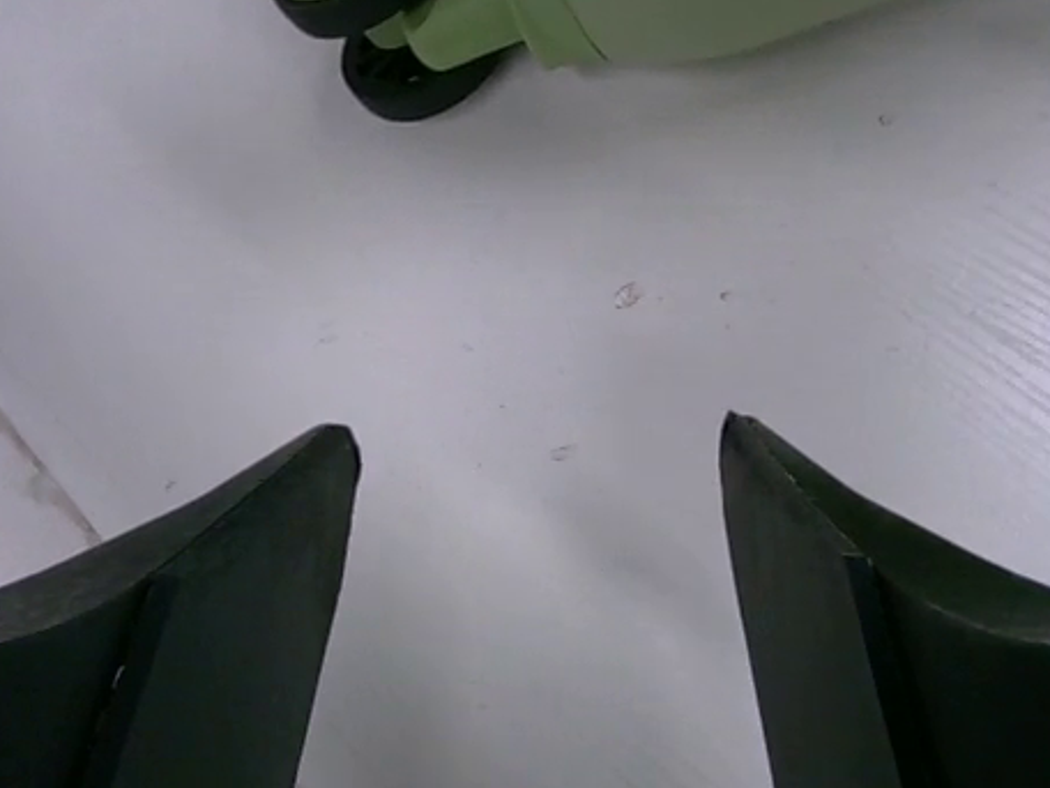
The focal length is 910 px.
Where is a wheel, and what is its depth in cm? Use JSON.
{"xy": [387, 79], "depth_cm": 27.7}
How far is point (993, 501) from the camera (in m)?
0.208
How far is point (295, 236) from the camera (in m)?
0.291
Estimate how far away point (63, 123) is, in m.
0.339
